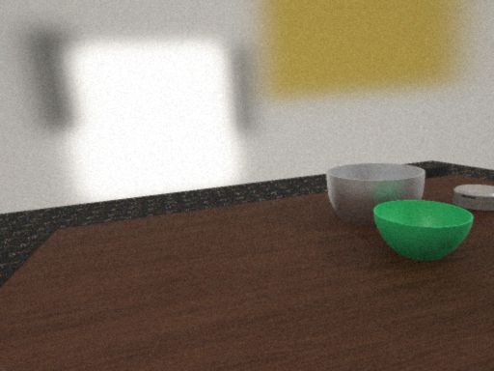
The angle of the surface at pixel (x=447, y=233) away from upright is 9°.
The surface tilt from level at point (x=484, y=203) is 90°.
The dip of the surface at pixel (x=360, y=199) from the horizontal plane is 83°.
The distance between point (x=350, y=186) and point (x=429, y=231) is 169 millimeters.
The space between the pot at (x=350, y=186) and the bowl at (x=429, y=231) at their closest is 16 millimeters.
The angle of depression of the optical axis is 13°.
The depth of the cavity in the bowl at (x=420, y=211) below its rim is 52 millimeters.
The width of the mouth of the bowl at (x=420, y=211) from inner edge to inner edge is 119 millimeters.
